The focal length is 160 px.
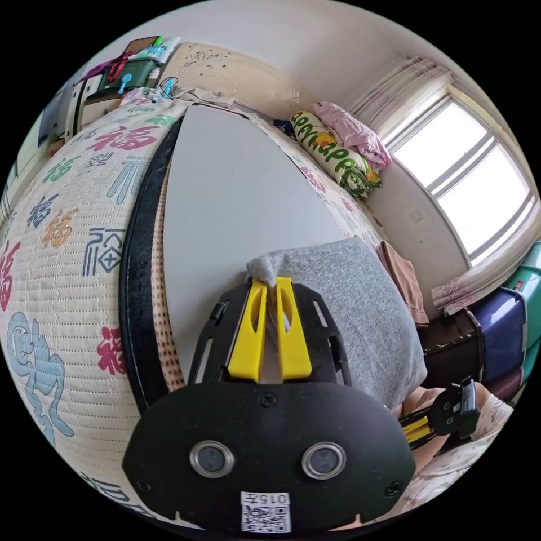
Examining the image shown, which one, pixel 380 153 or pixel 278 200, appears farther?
pixel 380 153

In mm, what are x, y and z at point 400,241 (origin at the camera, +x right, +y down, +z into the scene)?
(1096, -304, 1088)

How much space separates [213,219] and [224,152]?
0.265m

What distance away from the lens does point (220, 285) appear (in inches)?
6.53

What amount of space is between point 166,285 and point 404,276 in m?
0.833

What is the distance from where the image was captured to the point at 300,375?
0.196 feet

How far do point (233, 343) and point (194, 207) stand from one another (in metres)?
0.202

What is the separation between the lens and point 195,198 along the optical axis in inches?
7.97

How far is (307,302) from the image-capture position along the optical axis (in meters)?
0.097

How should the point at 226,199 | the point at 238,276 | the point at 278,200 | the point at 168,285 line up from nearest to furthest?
the point at 168,285 → the point at 238,276 → the point at 226,199 → the point at 278,200

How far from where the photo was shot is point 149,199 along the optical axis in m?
0.165

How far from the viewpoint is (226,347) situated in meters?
0.070

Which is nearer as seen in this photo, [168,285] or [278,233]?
[168,285]

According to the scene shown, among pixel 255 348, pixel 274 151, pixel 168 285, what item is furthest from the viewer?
pixel 274 151

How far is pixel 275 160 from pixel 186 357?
57.6cm

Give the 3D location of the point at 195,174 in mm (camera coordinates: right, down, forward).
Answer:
(-141, -182, 226)

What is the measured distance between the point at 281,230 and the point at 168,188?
0.197 metres

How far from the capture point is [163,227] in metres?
0.160

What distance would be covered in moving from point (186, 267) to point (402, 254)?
1520mm

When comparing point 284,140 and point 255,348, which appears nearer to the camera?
point 255,348

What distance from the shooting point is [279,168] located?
430mm

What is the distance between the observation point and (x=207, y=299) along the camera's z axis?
0.498 ft

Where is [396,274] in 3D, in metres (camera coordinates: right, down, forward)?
(0.519, -0.008, 0.554)
